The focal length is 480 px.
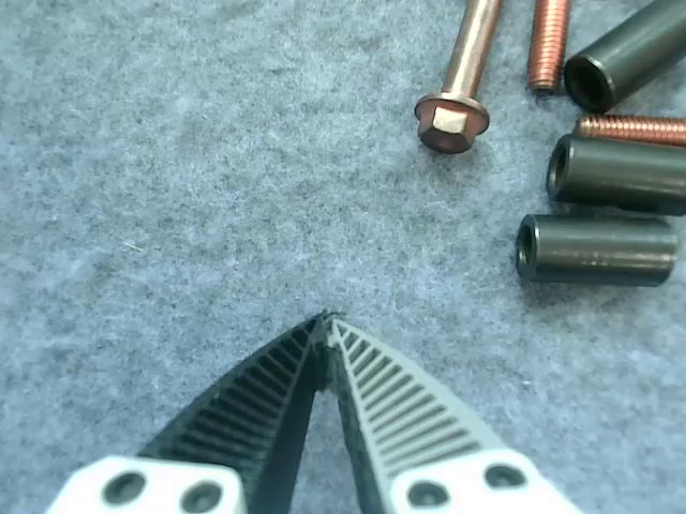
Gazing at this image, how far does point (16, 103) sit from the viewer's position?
15.1 centimetres

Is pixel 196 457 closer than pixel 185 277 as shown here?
Yes

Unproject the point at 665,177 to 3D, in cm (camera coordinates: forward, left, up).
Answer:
(11.9, -7.9, 2.0)

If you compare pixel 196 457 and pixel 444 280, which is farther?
pixel 444 280

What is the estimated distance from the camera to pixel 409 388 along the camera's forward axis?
0.331ft

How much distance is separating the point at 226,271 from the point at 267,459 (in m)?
0.067

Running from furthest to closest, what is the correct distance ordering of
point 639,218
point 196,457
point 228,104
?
point 228,104 → point 639,218 → point 196,457

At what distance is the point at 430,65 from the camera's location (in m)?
0.142

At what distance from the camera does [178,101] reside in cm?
14.7

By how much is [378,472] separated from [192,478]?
30 mm

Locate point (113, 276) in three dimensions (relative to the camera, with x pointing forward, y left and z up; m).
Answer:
(0.143, 0.067, -0.006)

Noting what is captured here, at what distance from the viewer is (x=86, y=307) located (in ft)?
0.467

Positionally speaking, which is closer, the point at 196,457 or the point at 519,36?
the point at 196,457

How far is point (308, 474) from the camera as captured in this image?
0.435ft

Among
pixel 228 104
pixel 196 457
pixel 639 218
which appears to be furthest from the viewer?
pixel 228 104

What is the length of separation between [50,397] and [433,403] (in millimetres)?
112

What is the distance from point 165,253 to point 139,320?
0.021 meters

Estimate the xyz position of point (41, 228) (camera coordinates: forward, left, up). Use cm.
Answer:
(14.6, 9.1, 0.8)

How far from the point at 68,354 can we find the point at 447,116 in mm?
126

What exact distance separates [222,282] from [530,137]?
0.097 meters

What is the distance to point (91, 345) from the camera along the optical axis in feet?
0.463

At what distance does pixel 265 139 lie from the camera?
0.143 metres

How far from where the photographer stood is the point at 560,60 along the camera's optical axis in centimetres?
13.3
